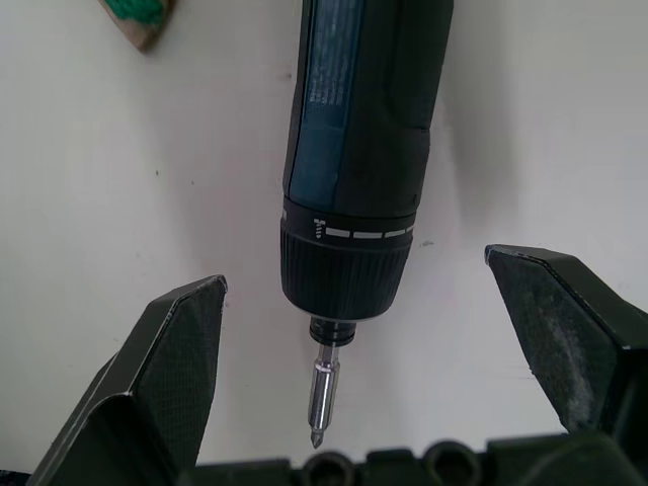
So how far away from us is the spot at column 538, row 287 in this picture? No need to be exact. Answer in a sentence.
That's 3 inches.

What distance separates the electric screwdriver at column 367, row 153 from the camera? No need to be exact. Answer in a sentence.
It's 4 inches away.

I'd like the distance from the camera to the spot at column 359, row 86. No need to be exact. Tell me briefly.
Looks like 4 inches.

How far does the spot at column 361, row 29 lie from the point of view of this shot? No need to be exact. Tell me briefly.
Approximately 4 inches.

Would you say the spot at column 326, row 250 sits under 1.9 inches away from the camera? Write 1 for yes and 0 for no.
0

